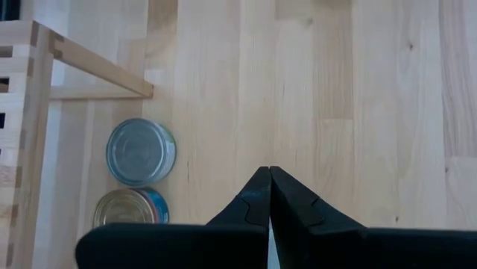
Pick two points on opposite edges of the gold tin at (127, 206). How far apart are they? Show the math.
Actual size ≈ 8.3 cm
Opposite edges: (96, 208), (166, 204)
Apparent size = √((166 − 96)² + (208 − 204)²) = 70 px
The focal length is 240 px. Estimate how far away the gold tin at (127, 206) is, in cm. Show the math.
Distance = focal length × actual size ÷ apparent size = 240 × 8.3 ÷ 70 = 28.5 cm
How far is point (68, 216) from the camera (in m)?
0.35
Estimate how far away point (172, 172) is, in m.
0.32
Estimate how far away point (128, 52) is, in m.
0.35
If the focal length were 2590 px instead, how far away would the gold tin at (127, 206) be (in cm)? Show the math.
Distance = focal length × actual size ÷ apparent size = 2590 × 8.3 ÷ 70 = 307.1 cm
